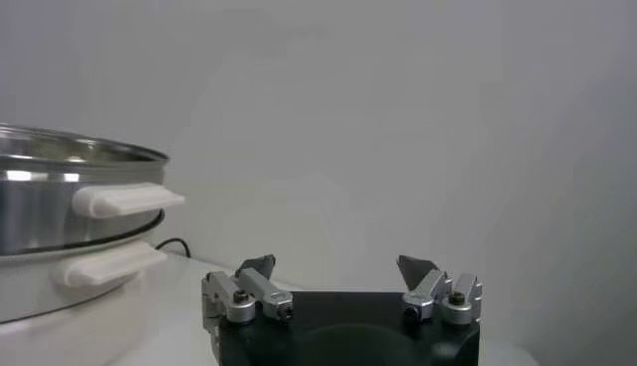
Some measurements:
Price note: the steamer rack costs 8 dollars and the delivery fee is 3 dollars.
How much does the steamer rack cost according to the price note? The steamer rack costs 8 dollars.
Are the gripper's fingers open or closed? The gripper's fingers are open, with a gap between them.
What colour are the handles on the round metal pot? The handles are white.
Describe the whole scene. A robot gripper is at the bottom of the view, facing a plain, pale wall. On the left, a round, shiny metal appliance with stacked layers and side handles stands on a white surface. A bit of dark cable shows behind it.
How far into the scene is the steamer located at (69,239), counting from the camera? Approximately 10.3 in.
